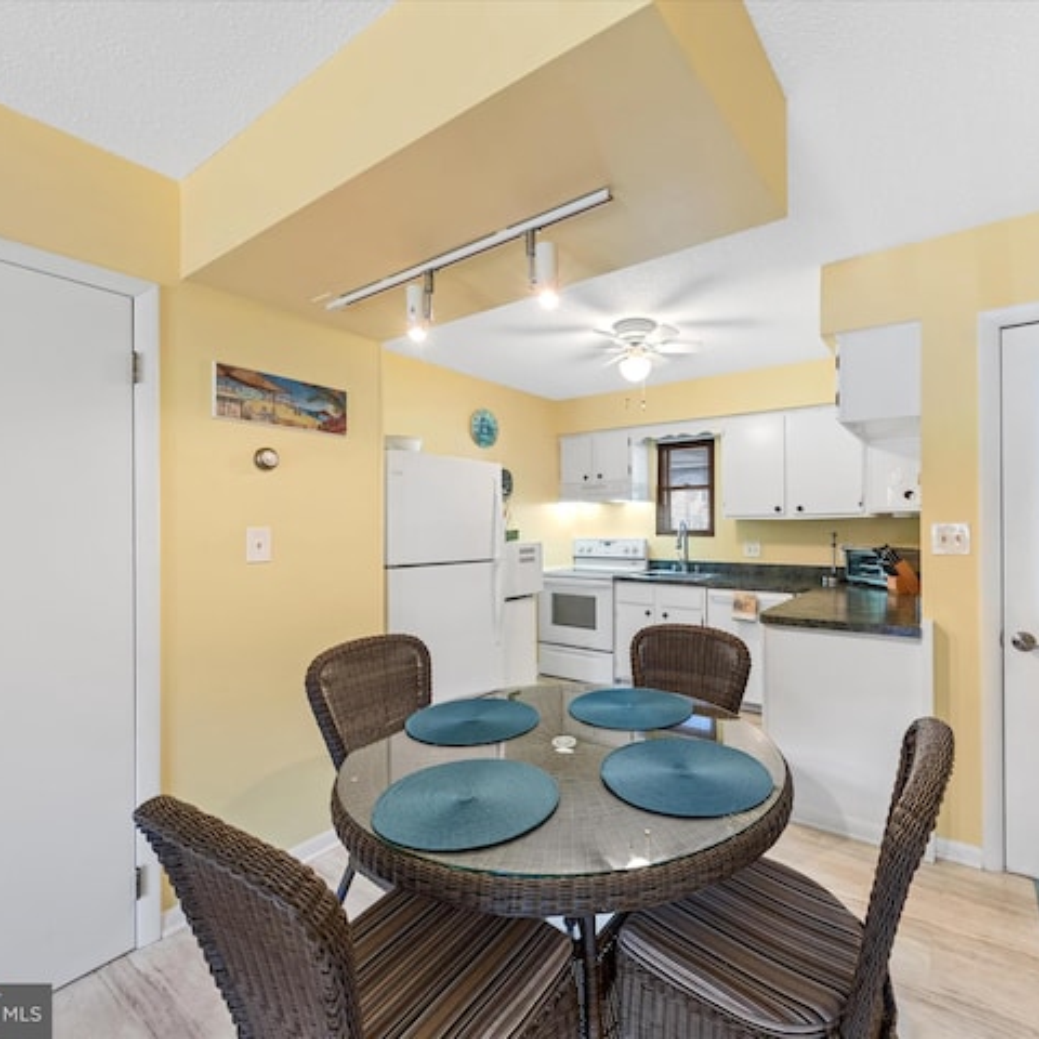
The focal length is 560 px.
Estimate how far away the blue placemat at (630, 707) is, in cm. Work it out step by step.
Edges: (567, 709), (693, 709)
Physical size ≈ 38.3 cm
Apparent size = 693 − 567 = 126 px
Depth = focal length × physical size ÷ apparent size = 560 × 38.3 ÷ 126 = 170.2 cm
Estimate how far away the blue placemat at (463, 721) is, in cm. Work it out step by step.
Edges: (404, 728), (539, 715)
Physical size ≈ 39.3 cm
Apparent size = √((539 − 404)² + (728 − 715)²) = 136 px
Depth = focal length × physical size ÷ apparent size = 560 × 39.3 ÷ 136 = 161.8 cm
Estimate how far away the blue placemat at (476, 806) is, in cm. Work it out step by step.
Edges: (371, 817), (559, 794)
Physical size ≈ 39.3 cm
Apparent size = √((559 − 371)² + (817 − 794)²) = 189 px
Depth = focal length × physical size ÷ apparent size = 560 × 39.3 ÷ 189 = 116.4 cm
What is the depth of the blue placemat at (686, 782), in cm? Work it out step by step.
Edges: (600, 768), (774, 788)
Physical size ≈ 39.5 cm
Apparent size = √((774 − 600)² + (788 − 768)²) = 175 px
Depth = focal length × physical size ÷ apparent size = 560 × 39.5 ÷ 175 = 126.4 cm
